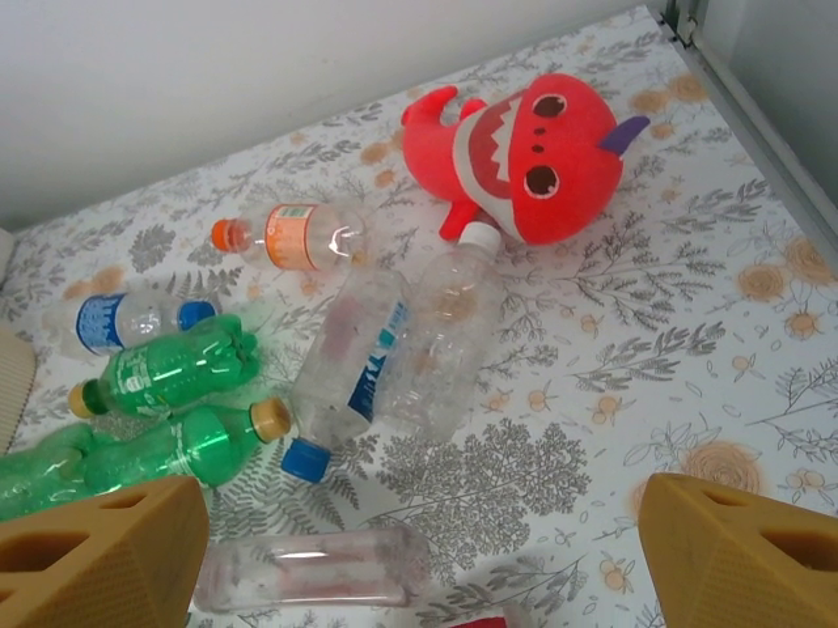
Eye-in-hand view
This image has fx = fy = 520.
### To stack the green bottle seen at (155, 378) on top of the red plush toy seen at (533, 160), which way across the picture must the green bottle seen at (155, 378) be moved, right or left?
right

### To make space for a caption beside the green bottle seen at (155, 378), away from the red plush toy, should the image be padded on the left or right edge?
left

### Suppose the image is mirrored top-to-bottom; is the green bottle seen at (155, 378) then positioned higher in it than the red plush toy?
yes

